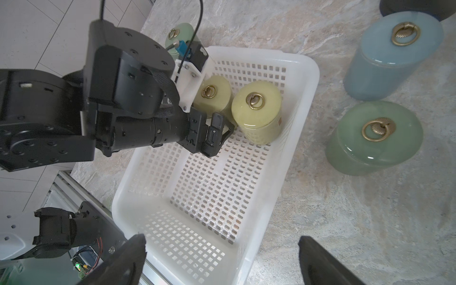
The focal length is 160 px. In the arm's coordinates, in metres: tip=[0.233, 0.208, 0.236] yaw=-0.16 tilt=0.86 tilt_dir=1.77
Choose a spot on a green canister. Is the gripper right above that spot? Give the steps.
Green canister: pixel (376, 139)
Where the gripper would land: (259, 223)
Gap right in the picture: about 0.141 m
Gap up in the picture: about 0.091 m
Picture right, in the arm's axes = (cos(yaw), sin(yaw)) = (cos(-0.16), sin(-0.16)) = (0.987, -0.159)
Picture up, in the arm's axes = (-sin(yaw), cos(yaw)) = (0.159, 0.987)
Move = gap right * picture right + gap up * picture up = 0.141 * (0.987, -0.159) + 0.091 * (0.159, 0.987) = (0.154, 0.067) m
Goal = tip + move = (0.233, 0.208) + (0.154, 0.067) = (0.387, 0.275) m
Length of the move = sqrt(0.154^2 + 0.067^2) = 0.168 m
Lined up (within 0.02 m)? 0.168 >= 0.02, so no
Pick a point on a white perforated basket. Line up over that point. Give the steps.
White perforated basket: pixel (198, 203)
Where the gripper would land: (259, 223)
Gap right in the picture: about -0.149 m
Gap up in the picture: about 0.026 m
Picture right, in the arm's axes = (cos(yaw), sin(yaw)) = (cos(-0.16), sin(-0.16)) = (0.987, -0.159)
Picture up, in the arm's axes = (-sin(yaw), cos(yaw)) = (0.159, 0.987)
Move = gap right * picture right + gap up * picture up = -0.149 * (0.987, -0.159) + 0.026 * (0.159, 0.987) = (-0.143, 0.049) m
Goal = tip + move = (0.233, 0.208) + (-0.143, 0.049) = (0.090, 0.257) m
Length of the move = sqrt((-0.143)^2 + 0.049^2) = 0.151 m
Lined up already (within 0.02 m)? 0.151 >= 0.02, so no
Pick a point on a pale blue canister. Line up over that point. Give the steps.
Pale blue canister: pixel (404, 37)
Where the gripper would land: (259, 223)
Gap right in the picture: about 0.196 m
Gap up in the picture: about 0.211 m
Picture right, in the arm's axes = (cos(yaw), sin(yaw)) = (cos(-0.16), sin(-0.16)) = (0.987, -0.159)
Picture up, in the arm's axes = (-sin(yaw), cos(yaw)) = (0.159, 0.987)
Move = gap right * picture right + gap up * picture up = 0.196 * (0.987, -0.159) + 0.211 * (0.159, 0.987) = (0.227, 0.177) m
Goal = tip + move = (0.233, 0.208) + (0.227, 0.177) = (0.460, 0.385) m
Length of the move = sqrt(0.227^2 + 0.177^2) = 0.288 m
Lined up already (within 0.02 m)? 0.288 >= 0.02, so no
